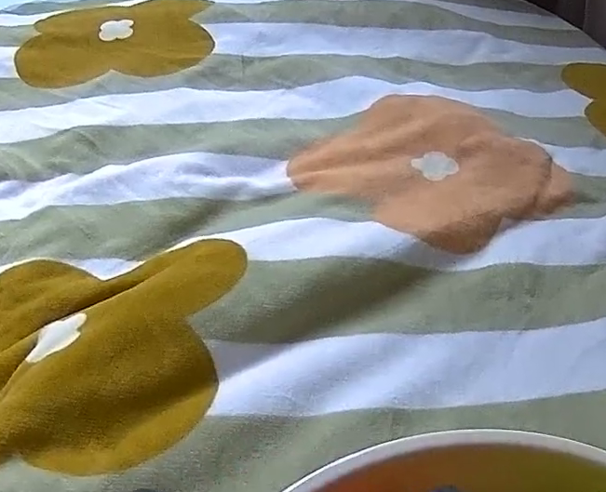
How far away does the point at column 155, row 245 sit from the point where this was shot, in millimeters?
roughly 591 mm
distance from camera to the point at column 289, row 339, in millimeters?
roughly 504 mm
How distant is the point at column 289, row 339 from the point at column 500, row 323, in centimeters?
roughly 17.1 cm
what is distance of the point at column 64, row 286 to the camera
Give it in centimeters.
roughly 54.2 cm
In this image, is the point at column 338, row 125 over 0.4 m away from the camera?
yes
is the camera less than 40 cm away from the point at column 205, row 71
no
